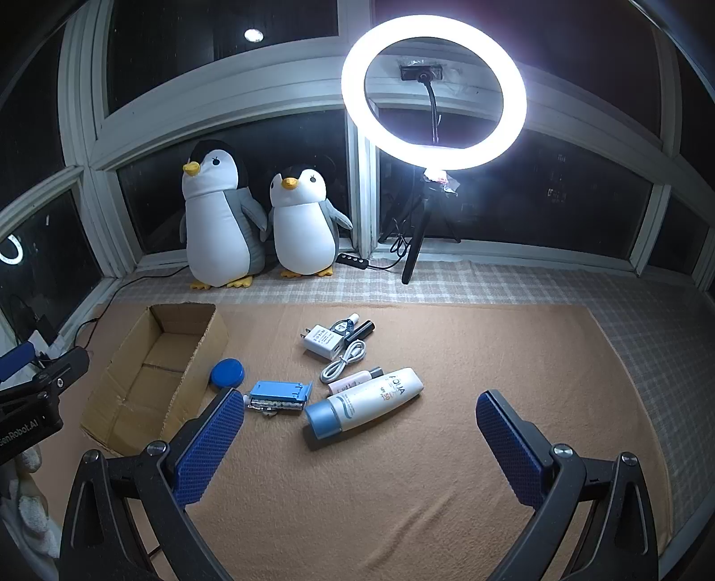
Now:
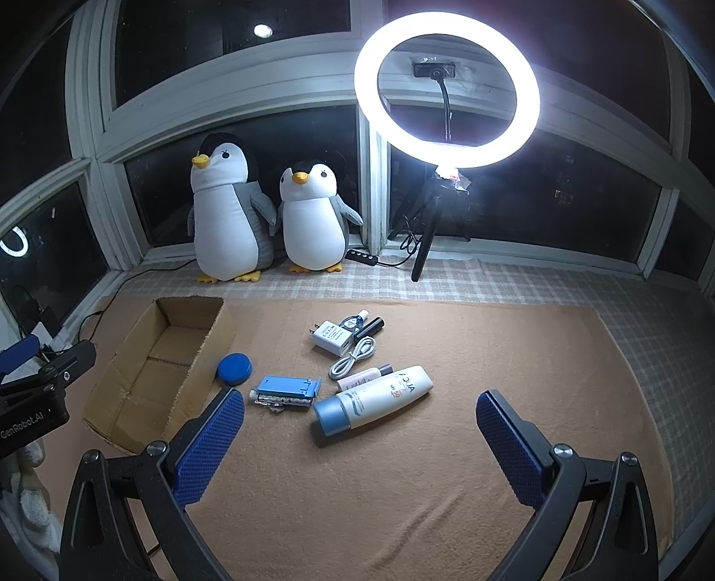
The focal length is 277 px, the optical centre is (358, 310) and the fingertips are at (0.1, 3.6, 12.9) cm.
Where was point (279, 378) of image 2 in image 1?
[271, 383]
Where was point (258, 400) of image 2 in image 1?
[250, 405]
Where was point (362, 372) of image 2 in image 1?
[352, 376]
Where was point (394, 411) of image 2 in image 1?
[385, 414]
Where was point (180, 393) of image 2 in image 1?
[174, 399]
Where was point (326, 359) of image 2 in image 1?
[318, 363]
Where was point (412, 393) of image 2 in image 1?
[402, 396]
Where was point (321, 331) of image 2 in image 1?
[311, 336]
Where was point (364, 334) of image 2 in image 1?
[354, 338]
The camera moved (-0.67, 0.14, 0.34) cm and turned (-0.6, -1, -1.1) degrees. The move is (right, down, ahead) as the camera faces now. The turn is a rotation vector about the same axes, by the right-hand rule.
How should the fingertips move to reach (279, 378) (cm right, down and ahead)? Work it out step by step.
Match in image 1: (271, 383)
Lens distortion: small
With the camera's turn undone = (271, 383) rotated by (0.6, 1, 1.1) degrees = (275, 378)
Disparity in x = 275 - 279 = -4 px, too small to triangulate
Estimated depth ≈ 34.5 cm
Right of the camera ≈ -10.4 cm
Down from the camera ≈ 8.9 cm
From the fingertips = (right, down, depth) - fingertips = (-10.4, 8.9, 34.5) - (0.1, 3.6, 12.9) = (-10.5, 5.3, 21.6) cm
Between the fingers? no
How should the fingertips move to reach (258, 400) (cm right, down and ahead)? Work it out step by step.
Match in image 1: (250, 405)
Lens distortion: too large to triangulate
Estimated depth ≈ 31.8 cm
Right of the camera ≈ -12.6 cm
Down from the camera ≈ 11.2 cm
From the fingertips = (right, down, depth) - fingertips = (-12.6, 11.2, 31.8) - (0.1, 3.6, 12.9) = (-12.7, 7.6, 18.9) cm
Between the fingers? no
